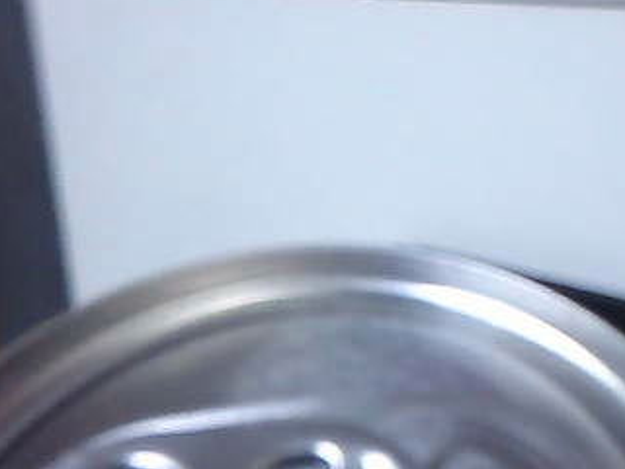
please estimate depth for point column 479, row 163 Point column 479, row 163 sits about 28.6 centimetres away.
What's the straight distance from point column 391, row 358 over to point column 57, row 38? 26.9 centimetres
distance point column 479, row 163 and point column 401, row 389 Just about 10.6 centimetres.
Depth check: is point column 391, row 358 in front of point column 497, row 178 from the camera's point of view? Yes.
What's the camera's distance to point column 487, row 329? 22.1 centimetres or so.
What is the distance between the camera and point column 401, row 389? It's roughly 20.5 centimetres from the lens.
Give me the depth of point column 57, row 38. 41.8 centimetres.
